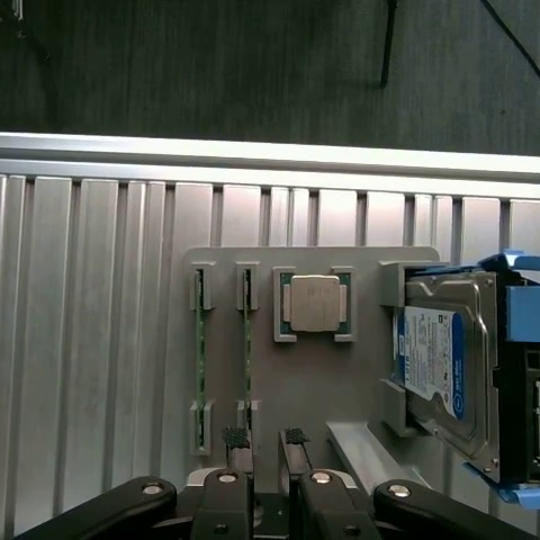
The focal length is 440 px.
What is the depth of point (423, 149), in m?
1.228
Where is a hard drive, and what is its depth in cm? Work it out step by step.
Pixel: (470, 379)
Opposite edges: (467, 271), (469, 462)
Apparent size = √((469 − 467)² + (462 − 271)²) = 191 px
Real size ≈ 10.2 cm
Distance from the camera = focal length × real size / apparent size = 440 × 10.2 / 191 = 23.5 cm
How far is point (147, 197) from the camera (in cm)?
37.0
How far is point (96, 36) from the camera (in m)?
1.227
